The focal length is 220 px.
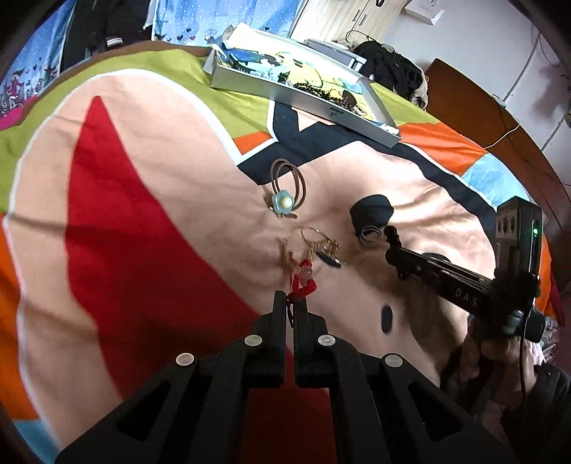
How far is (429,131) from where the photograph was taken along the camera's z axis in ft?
1.42

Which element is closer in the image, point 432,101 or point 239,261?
point 239,261

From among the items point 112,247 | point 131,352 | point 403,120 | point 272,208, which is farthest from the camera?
point 403,120

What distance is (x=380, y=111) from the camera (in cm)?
38.8

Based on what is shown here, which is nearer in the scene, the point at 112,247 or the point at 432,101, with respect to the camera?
the point at 112,247

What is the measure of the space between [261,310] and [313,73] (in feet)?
1.50

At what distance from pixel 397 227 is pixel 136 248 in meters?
0.31

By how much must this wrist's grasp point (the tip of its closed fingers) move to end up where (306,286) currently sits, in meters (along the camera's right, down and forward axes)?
(0.012, -0.007, 0.003)

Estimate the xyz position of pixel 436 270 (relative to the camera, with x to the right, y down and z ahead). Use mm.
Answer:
(124, 24, 149)

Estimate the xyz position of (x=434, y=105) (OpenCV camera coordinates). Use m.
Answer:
(0.817, -0.749, 0.828)

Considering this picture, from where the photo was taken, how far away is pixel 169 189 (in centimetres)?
18.1

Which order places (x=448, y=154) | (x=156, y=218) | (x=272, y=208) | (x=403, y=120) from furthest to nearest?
(x=403, y=120) → (x=448, y=154) → (x=272, y=208) → (x=156, y=218)

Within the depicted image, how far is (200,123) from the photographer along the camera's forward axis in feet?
0.67

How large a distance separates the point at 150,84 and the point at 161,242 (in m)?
0.19

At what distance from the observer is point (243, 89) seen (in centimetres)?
23.0

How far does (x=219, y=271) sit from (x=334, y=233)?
145 millimetres

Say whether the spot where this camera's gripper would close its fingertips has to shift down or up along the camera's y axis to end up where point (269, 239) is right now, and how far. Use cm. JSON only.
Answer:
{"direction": "up", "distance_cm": 3.6}

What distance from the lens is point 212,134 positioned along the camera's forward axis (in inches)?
8.35

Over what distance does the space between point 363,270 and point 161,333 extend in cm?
19.5

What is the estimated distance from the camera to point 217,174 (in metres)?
0.21

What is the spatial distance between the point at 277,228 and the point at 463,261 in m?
0.28

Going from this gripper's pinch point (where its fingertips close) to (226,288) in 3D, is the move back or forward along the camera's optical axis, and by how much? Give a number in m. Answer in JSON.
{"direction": "forward", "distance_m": 0.020}

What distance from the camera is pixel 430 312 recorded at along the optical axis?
0.621ft

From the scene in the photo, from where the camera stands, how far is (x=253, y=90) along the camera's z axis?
0.769 feet

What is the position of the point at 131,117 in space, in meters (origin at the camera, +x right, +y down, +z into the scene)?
(-0.164, -0.130, 0.161)

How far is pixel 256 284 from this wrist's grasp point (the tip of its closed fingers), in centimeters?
3.7
